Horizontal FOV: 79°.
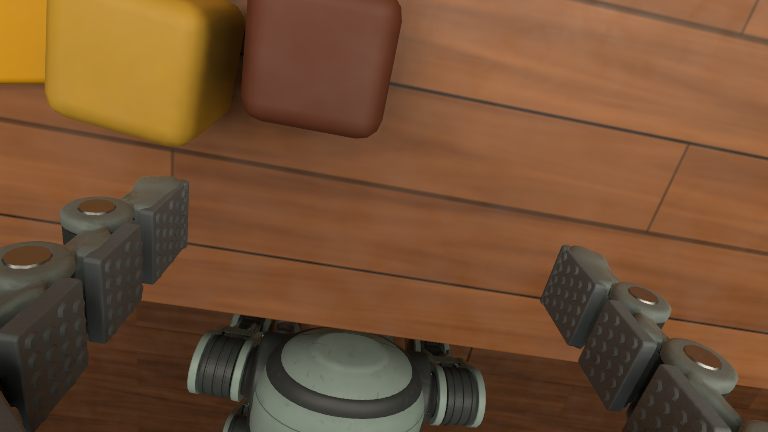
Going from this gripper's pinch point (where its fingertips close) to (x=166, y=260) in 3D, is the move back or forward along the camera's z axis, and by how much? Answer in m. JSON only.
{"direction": "back", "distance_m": 0.019}

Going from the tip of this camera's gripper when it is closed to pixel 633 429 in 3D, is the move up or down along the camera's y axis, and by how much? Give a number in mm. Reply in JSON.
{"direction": "down", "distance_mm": 39}

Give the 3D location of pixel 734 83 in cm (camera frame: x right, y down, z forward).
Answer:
(29.4, -11.1, 39.3)

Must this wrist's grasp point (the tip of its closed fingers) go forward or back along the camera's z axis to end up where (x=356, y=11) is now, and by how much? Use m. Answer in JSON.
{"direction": "forward", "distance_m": 0.112}

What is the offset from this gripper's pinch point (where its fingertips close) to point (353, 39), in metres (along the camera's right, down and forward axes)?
(-0.015, -0.109, 0.118)

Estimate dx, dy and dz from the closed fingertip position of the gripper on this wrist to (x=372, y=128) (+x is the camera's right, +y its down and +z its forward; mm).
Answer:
(-5, -64, 145)

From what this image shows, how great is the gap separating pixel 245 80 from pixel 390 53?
88 mm

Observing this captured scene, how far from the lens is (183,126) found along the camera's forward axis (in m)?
0.290

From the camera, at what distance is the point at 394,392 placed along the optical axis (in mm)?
642

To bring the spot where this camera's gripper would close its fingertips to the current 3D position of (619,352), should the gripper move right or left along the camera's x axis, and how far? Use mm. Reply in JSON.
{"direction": "right", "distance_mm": 60}

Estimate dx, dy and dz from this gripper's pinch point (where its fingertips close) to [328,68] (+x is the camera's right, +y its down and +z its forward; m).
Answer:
(-0.030, -0.095, 0.124)

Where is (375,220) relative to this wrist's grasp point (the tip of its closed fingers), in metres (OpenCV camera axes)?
(-0.006, -0.005, 0.288)

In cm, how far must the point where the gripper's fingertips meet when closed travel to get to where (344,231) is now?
29.4

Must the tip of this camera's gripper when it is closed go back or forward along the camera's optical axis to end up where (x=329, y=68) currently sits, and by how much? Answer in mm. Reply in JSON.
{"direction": "forward", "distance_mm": 124}

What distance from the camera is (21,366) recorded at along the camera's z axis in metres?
0.076

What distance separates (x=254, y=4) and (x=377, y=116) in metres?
0.093

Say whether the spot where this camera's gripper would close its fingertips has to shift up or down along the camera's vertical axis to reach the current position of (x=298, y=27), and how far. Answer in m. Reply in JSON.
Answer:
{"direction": "up", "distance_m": 0.115}

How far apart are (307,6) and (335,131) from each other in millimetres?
73

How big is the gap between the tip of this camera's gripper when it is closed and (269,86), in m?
0.167

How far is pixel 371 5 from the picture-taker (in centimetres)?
26.2
